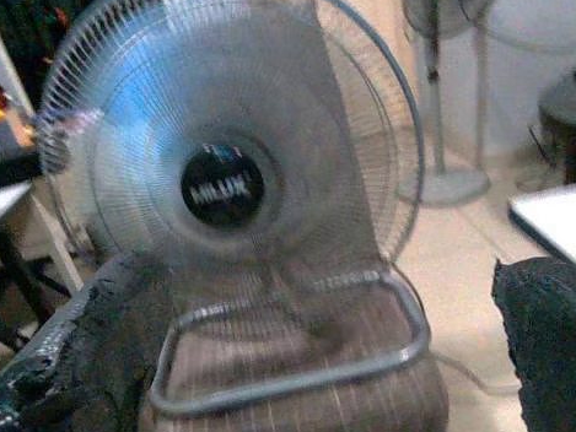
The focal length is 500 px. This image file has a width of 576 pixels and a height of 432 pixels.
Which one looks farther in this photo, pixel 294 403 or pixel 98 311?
pixel 294 403

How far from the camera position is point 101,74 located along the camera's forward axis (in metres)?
0.513

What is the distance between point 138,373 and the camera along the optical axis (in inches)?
3.15

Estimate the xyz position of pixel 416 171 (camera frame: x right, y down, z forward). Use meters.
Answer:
(0.138, -0.047, 0.533)

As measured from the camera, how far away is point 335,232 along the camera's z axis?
55.2cm

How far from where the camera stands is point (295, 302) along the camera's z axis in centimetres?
64.7

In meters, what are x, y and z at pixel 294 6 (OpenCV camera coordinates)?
(0.006, -0.201, 0.488)

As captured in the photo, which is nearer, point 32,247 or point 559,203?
point 559,203

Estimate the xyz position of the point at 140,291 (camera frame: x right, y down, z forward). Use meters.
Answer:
(-0.025, 0.013, 0.084)

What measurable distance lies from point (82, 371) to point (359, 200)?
1.591 ft

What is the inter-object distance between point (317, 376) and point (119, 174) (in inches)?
13.42

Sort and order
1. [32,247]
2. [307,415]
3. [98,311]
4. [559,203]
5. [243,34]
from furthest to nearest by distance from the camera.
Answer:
1. [32,247]
2. [307,415]
3. [243,34]
4. [559,203]
5. [98,311]

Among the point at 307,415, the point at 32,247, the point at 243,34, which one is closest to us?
the point at 243,34

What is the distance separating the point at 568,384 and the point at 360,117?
454mm

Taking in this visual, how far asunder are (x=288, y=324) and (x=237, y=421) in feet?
0.498

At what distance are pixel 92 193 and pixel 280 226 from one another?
8.31 inches

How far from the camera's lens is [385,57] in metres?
0.497

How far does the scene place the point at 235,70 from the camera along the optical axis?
19.69 inches

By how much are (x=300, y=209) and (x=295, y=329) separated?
0.818ft

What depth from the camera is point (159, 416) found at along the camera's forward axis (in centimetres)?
63.5

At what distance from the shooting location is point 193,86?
50.5 centimetres

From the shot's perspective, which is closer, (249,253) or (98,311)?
(98,311)

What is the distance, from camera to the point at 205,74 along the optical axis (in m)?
0.502
